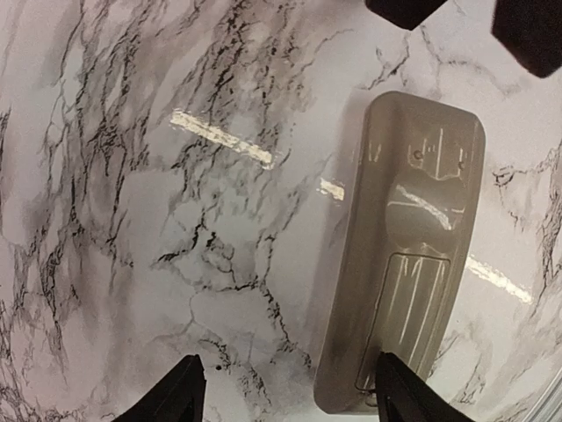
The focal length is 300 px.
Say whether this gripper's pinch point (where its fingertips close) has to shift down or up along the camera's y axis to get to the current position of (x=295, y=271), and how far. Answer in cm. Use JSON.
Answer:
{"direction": "up", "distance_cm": 3.2}

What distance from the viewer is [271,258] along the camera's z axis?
0.117m

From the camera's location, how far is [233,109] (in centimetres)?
11.0

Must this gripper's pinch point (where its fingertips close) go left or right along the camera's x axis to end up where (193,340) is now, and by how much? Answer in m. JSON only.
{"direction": "left", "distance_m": 0.044}

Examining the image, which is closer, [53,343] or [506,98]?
[506,98]

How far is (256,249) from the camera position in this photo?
11.7cm

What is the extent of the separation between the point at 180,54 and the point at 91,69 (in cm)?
4.8

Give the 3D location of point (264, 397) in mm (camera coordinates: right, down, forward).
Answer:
(-11, 88, 127)

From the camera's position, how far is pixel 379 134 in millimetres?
91

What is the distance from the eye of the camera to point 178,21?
10.5 cm

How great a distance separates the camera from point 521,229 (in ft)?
0.366

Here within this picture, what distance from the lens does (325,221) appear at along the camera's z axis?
115 millimetres

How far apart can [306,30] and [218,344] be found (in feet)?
0.460

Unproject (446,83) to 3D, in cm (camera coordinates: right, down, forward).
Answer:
(6.8, -5.7, 10.5)

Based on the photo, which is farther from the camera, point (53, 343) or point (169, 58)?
point (53, 343)

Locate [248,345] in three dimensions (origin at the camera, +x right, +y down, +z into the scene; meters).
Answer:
(-0.017, 0.057, 0.123)

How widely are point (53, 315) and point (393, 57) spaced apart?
216mm

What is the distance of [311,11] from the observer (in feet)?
0.339

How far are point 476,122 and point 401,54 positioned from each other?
4.2cm

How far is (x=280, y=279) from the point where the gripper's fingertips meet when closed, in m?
0.038

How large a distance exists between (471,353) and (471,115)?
114mm

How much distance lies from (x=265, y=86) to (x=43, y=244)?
13.9cm

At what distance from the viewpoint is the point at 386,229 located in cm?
9.2

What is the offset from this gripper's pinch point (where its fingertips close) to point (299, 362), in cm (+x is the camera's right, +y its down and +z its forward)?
(0.5, 1.2, 3.0)

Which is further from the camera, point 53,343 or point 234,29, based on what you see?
point 53,343
